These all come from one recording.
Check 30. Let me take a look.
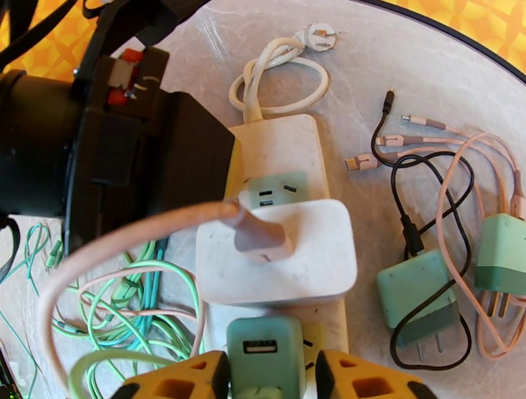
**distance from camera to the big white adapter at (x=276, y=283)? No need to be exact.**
3in

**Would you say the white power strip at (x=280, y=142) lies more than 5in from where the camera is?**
yes

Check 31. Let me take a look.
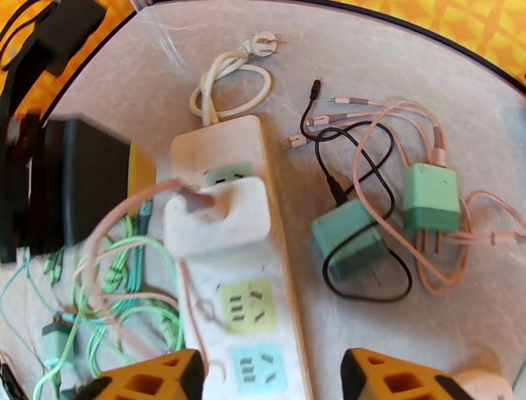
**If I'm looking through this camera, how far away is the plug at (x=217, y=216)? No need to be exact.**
5in

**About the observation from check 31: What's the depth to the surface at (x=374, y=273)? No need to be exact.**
7in

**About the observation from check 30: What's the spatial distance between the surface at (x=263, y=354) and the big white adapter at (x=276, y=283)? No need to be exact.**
1in

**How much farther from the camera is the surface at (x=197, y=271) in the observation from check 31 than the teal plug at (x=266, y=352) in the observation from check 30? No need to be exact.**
4in

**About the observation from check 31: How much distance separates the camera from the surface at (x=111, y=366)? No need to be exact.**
8in

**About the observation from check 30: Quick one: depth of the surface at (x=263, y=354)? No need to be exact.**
3in

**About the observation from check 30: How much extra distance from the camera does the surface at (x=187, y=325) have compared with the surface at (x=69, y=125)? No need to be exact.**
4in

